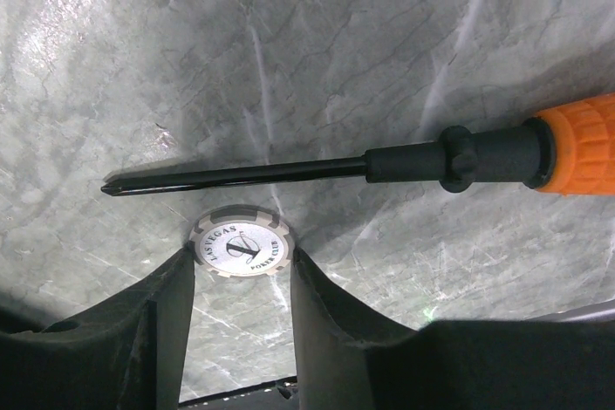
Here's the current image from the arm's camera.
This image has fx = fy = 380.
[request] Set the gripper width for the white poker chip: how wide is it in cm? Answer in JSON.
[reply] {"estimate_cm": 3.9}
[request] Between the white poker chip seen at [240, 242] and the orange-handled screwdriver seen at [556, 154], what's the distance in cm? Answer in JSON.
[reply] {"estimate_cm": 9.6}
[request] what is distance of the white poker chip to the camera
Report lengths in cm. Answer in JSON.
[reply] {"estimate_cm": 14.0}
[request] Camera-to-orange-handled screwdriver range in cm? Answer in JSON.
[reply] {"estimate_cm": 8.8}
